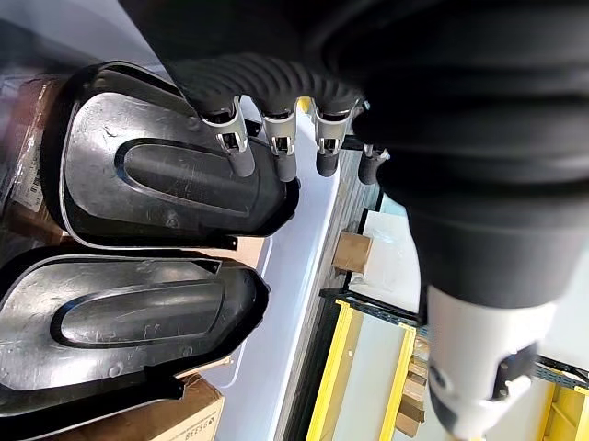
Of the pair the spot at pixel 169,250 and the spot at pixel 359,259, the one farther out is the spot at pixel 359,259.
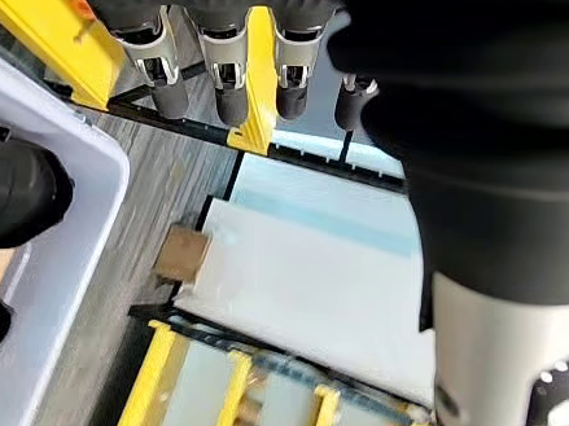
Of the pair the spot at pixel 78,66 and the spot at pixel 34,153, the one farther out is the spot at pixel 78,66.
